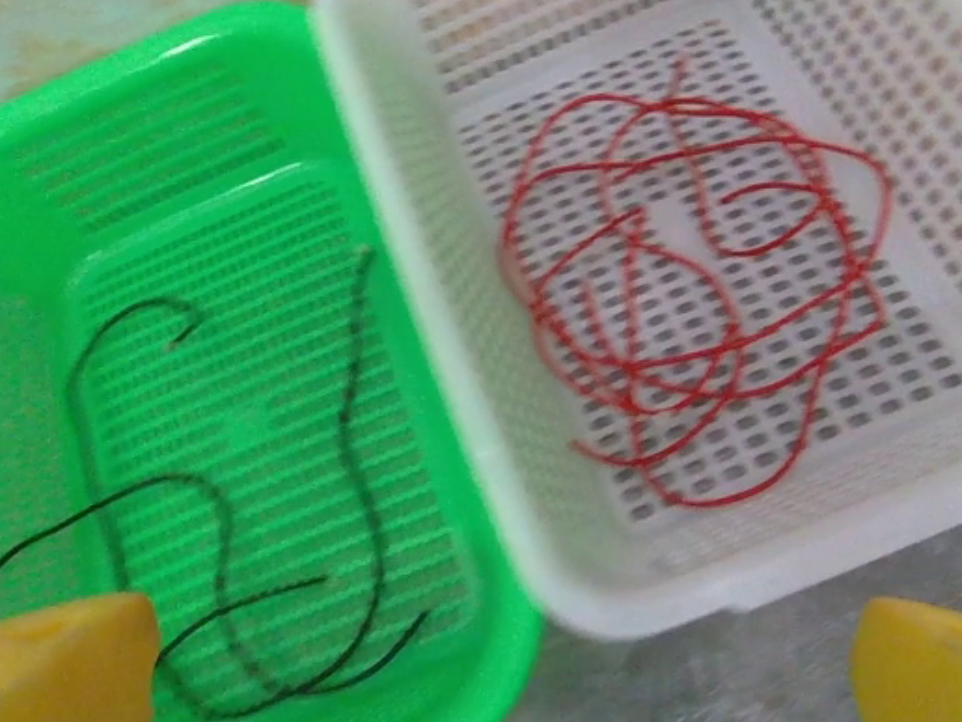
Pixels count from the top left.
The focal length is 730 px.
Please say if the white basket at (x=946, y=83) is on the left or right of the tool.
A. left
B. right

B

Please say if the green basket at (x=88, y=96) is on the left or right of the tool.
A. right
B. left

B

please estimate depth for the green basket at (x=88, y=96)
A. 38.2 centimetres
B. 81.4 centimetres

A

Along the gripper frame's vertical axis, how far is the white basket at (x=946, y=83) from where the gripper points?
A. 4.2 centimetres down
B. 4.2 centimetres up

B

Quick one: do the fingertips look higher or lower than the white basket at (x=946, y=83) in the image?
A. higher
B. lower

B

